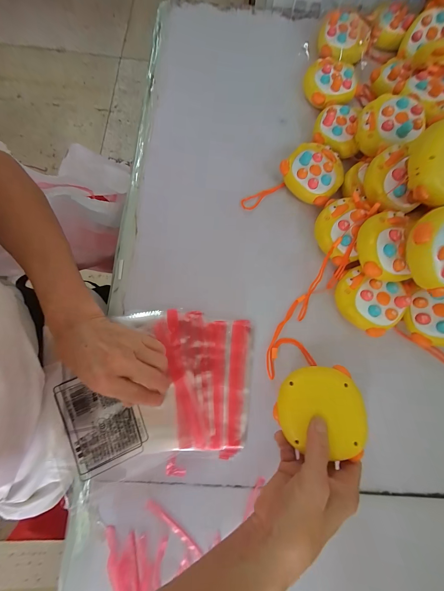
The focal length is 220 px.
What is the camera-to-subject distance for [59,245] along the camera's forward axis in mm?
254

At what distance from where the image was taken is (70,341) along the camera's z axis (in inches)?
8.61

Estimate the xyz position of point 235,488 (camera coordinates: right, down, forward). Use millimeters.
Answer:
(16, 230, 256)

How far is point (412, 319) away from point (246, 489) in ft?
0.969

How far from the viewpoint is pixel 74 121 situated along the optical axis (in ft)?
3.808

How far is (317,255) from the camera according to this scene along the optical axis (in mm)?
309

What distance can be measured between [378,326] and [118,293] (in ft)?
1.128

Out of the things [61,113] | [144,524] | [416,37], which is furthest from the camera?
[61,113]

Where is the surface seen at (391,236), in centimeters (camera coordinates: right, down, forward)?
(19.9, -7.0, 25.4)

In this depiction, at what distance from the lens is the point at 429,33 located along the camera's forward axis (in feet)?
1.155

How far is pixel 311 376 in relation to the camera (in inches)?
8.92

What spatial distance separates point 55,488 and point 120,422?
12.7 centimetres

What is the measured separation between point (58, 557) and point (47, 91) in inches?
76.44

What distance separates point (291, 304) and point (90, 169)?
46.0 cm

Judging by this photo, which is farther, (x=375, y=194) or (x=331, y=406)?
(x=375, y=194)

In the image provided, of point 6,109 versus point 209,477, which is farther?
point 6,109

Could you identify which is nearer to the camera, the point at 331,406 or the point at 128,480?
the point at 331,406

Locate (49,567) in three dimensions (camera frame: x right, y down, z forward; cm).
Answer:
(-30.1, 47.5, 37.6)

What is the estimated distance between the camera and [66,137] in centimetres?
117.2

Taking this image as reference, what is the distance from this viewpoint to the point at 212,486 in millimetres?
257

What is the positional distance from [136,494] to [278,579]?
17.5 centimetres

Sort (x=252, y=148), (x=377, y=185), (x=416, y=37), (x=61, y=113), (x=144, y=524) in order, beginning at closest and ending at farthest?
1. (x=144, y=524)
2. (x=377, y=185)
3. (x=416, y=37)
4. (x=252, y=148)
5. (x=61, y=113)

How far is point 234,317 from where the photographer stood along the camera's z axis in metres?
0.295
